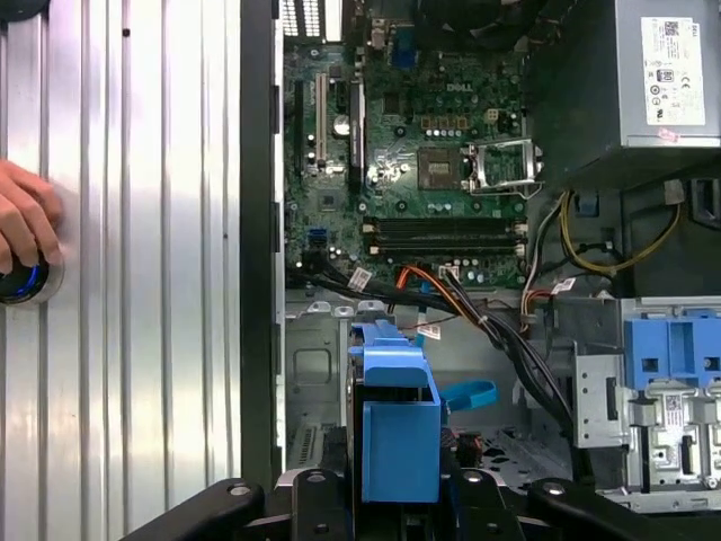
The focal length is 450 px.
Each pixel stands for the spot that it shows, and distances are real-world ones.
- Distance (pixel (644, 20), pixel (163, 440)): 0.54 m
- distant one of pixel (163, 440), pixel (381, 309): Pixel (163, 440)
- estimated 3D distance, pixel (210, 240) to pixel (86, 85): 0.20 m
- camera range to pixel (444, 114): 0.45 m
